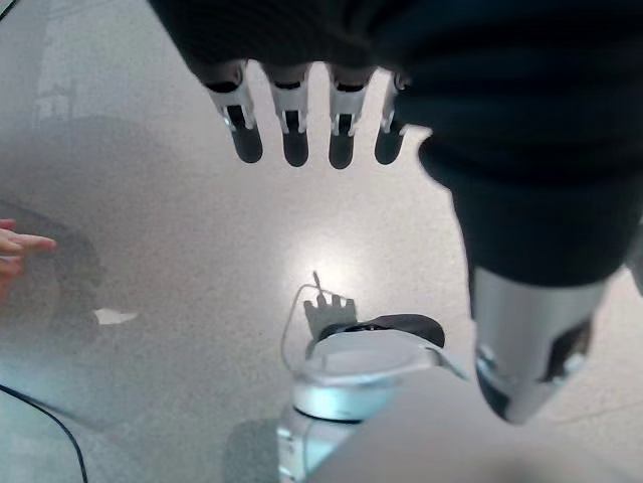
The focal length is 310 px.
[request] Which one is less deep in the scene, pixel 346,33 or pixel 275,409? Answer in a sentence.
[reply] Of pixel 346,33 and pixel 275,409, the one in front from the camera's view is pixel 346,33.
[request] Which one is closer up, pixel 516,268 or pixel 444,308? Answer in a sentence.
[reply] Of pixel 516,268 and pixel 444,308, the shallower in depth is pixel 516,268.
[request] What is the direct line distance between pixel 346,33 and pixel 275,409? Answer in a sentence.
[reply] The Euclidean distance from pixel 346,33 to pixel 275,409 measures 0.484 m.
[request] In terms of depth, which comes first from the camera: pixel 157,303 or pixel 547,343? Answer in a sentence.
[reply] Of pixel 157,303 and pixel 547,343, the lower depth value goes to pixel 547,343.
